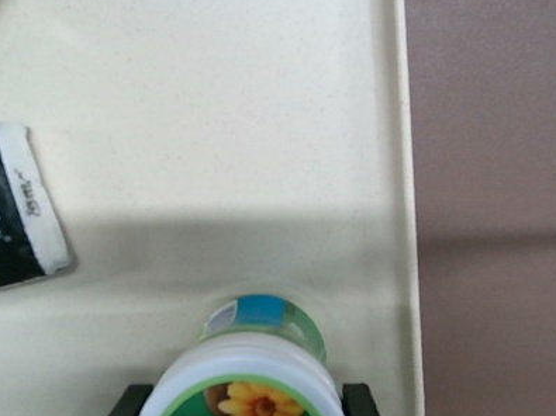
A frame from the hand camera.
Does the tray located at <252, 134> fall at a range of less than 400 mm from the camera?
yep
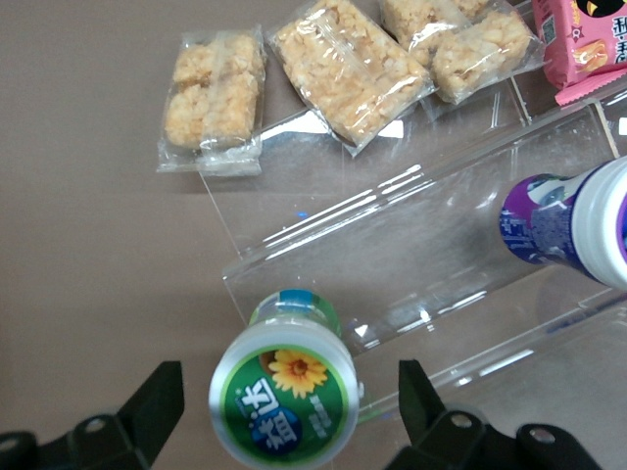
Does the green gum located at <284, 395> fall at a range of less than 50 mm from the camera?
nope
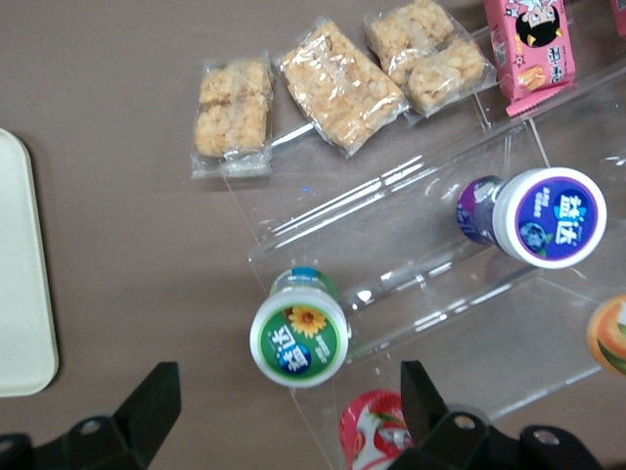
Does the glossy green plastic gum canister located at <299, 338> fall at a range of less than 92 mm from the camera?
nope
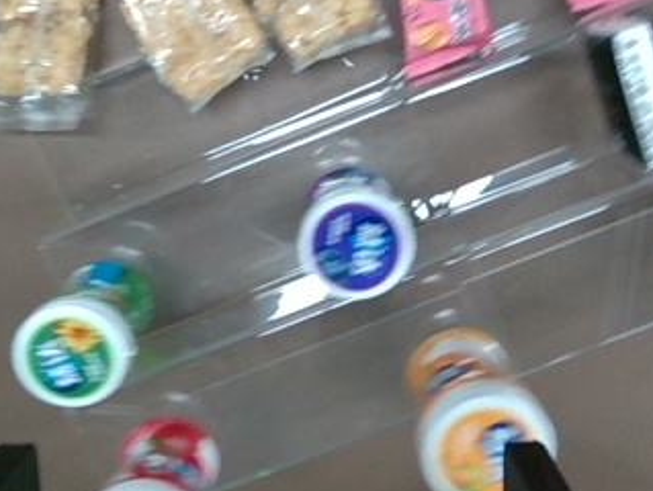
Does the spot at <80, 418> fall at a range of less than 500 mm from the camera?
nope
